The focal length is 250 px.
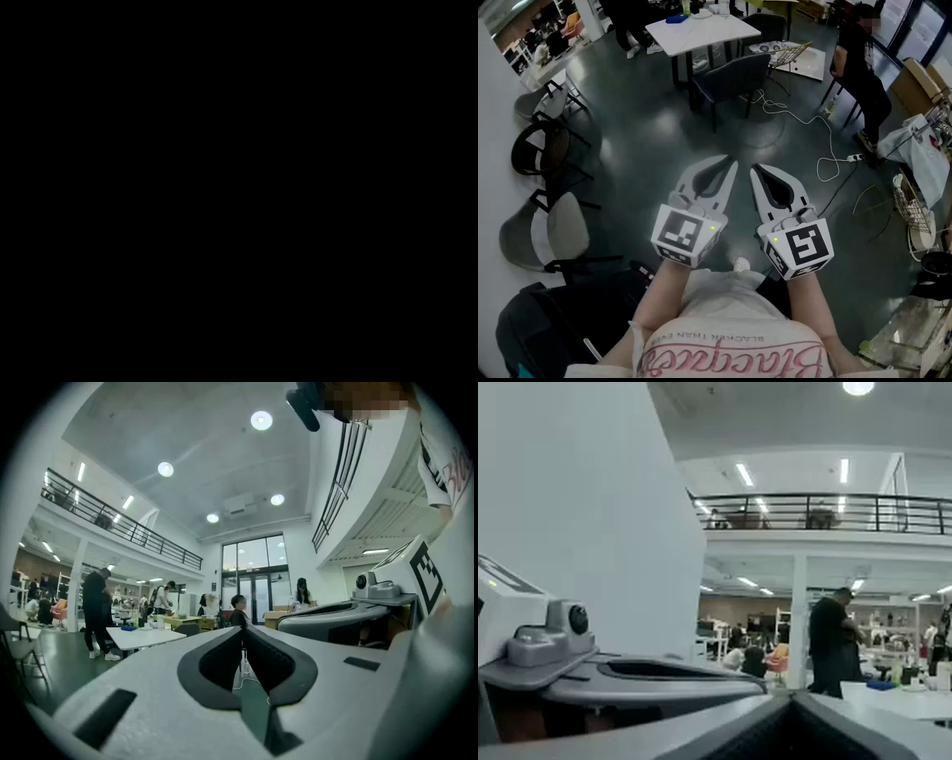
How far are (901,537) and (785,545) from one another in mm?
2081

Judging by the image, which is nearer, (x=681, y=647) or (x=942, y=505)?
(x=681, y=647)

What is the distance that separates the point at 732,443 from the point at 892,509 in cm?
379.3

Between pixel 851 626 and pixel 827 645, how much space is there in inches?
12.83

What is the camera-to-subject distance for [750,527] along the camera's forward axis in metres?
5.052

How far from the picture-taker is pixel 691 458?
230.77 inches

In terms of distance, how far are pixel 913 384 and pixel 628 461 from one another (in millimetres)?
5420

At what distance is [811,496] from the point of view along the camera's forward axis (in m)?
4.426

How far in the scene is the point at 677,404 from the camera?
216.15 inches

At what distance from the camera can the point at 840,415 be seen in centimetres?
423.3

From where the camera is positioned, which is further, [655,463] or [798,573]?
[798,573]

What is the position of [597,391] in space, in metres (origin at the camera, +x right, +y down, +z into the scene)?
(-0.753, -1.032, 1.293)

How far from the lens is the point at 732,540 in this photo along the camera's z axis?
4.676m

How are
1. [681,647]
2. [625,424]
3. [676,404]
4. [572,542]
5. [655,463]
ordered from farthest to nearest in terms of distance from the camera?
1. [676,404]
2. [681,647]
3. [655,463]
4. [625,424]
5. [572,542]

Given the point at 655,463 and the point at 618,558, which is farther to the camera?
the point at 655,463

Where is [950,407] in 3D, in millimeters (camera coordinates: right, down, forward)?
(4694, -3657, 3066)

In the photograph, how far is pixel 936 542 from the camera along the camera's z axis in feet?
9.997

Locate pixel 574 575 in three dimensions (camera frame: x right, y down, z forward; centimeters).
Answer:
(-75.4, 2.1, 132.1)

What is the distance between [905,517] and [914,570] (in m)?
1.117

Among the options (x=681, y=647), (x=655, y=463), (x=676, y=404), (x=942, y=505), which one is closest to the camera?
(x=655, y=463)

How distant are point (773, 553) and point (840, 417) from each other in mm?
3337

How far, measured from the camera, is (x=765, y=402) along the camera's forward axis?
4899 millimetres

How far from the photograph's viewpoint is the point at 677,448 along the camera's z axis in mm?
5954
